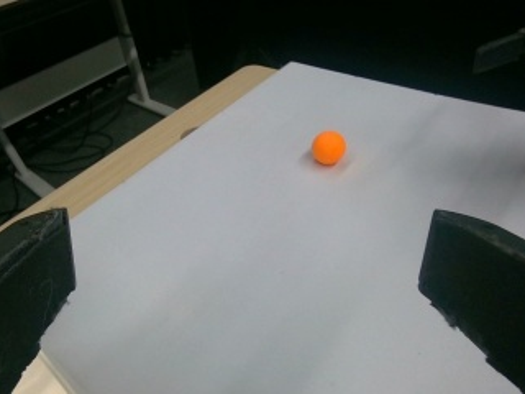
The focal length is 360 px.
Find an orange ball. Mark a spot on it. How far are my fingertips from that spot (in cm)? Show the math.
Where the fingertips would meet: pixel (245, 220), depth ≈ 11.4 cm
Orange ball: pixel (328, 142), depth ≈ 42.5 cm
Ahead = object depth − fingertip depth = 42.5 − 11.4 = 31.1 cm
Right of the fingertips ≈ 12.6 cm
Down from the fingertips ≈ -7.3 cm
Total distance = √(ahead² + right² + down²) = √(31.1² + 12.6² + (-7.3)²) = 34.3 cm
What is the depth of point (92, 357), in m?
0.314
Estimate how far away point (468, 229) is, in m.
0.068
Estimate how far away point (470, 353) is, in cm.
27.7
